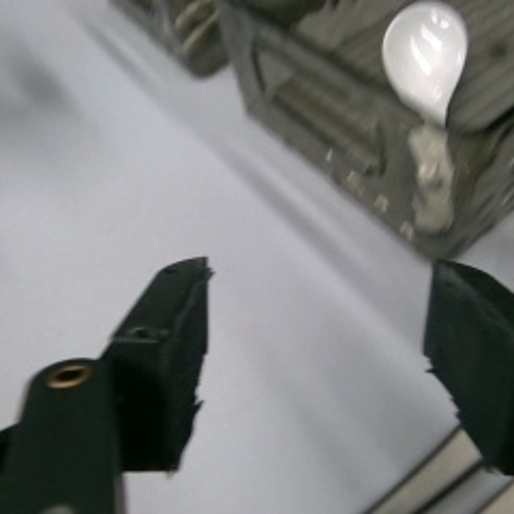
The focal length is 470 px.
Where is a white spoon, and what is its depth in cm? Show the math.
Location: (425, 41)
Edges: (384, 44), (461, 69)
Size in the image = √((461 − 384)² + (69 − 44)²) = 81 px
Physical size ≈ 4.3 cm
Distance from the camera = focal length × physical size ÷ size in the image = 470 × 4.3 ÷ 81 = 25.0 cm
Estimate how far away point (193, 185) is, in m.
0.250
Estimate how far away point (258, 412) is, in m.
0.180
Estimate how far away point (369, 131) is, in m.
0.173
